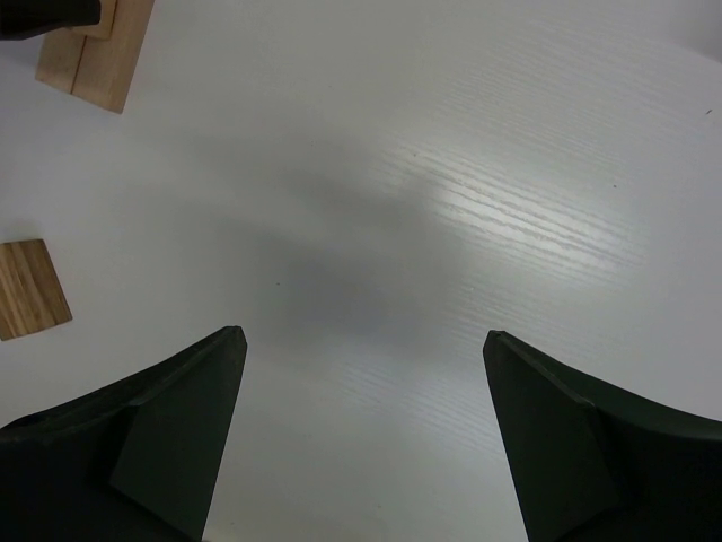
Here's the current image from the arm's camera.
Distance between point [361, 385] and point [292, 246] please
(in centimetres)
Just about 10.1 cm.
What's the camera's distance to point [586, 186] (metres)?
It's 0.258 m away.
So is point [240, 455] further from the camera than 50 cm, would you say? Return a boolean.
false
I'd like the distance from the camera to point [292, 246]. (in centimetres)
Maybe 28.2 cm.
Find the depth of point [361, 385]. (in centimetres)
The depth is 29.3 cm.
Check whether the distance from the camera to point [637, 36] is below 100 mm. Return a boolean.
false
